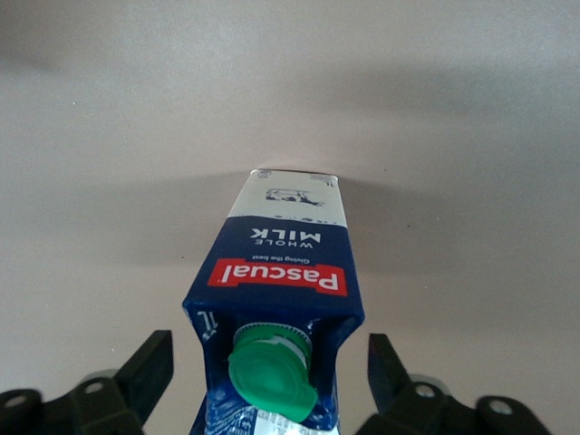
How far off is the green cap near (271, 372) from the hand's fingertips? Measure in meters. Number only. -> 0.041
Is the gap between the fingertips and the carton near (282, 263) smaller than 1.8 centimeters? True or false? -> False.
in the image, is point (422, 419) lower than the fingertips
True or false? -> True.
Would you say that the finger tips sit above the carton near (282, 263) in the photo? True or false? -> False.
